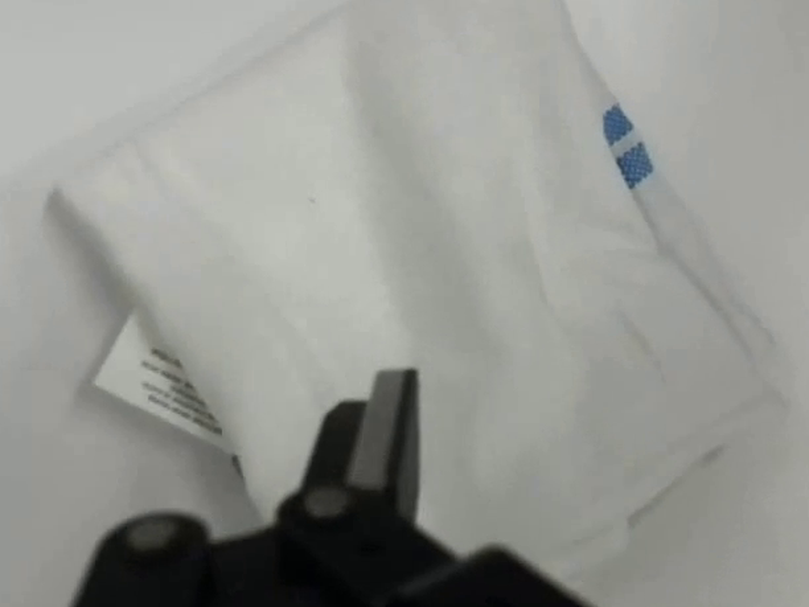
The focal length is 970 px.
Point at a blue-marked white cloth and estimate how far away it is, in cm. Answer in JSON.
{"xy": [394, 205], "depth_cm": 30.9}
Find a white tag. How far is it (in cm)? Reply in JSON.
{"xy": [142, 377], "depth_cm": 28.9}
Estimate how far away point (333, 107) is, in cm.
30.6
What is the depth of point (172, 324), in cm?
28.8
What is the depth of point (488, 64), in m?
0.317
